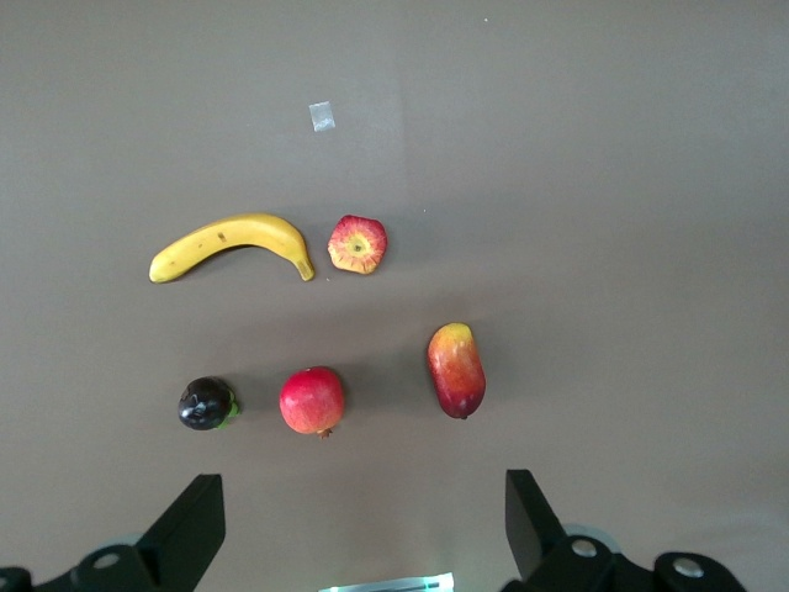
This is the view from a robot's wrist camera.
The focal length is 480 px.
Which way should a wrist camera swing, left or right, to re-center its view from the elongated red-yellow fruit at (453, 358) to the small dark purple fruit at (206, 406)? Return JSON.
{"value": "left"}

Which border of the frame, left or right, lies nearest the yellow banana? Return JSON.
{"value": "left"}

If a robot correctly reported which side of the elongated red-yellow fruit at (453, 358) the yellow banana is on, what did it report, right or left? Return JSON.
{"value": "left"}

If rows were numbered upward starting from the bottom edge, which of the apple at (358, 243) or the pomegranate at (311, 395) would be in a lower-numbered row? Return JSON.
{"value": "the pomegranate"}

